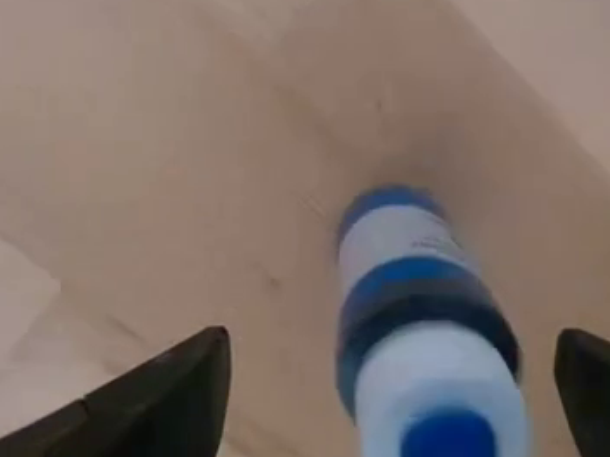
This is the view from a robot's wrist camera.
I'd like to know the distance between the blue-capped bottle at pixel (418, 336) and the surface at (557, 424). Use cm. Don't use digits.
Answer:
thirteen centimetres
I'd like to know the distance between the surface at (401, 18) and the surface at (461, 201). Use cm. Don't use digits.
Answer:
six centimetres
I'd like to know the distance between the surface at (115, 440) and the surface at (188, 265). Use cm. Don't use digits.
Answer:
twelve centimetres
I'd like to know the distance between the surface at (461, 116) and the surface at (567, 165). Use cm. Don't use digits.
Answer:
four centimetres
